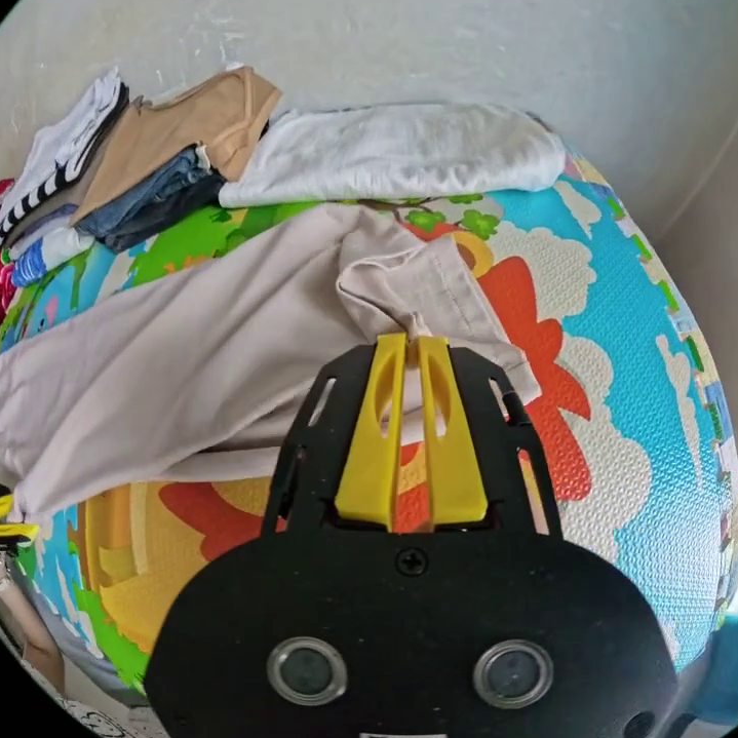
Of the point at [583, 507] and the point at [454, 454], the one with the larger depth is the point at [583, 507].
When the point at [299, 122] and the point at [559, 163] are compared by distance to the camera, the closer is the point at [559, 163].
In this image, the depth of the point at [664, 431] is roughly 21.9 centimetres.
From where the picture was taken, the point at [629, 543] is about 18.9 centimetres away.
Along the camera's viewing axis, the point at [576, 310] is 29.3 centimetres out.
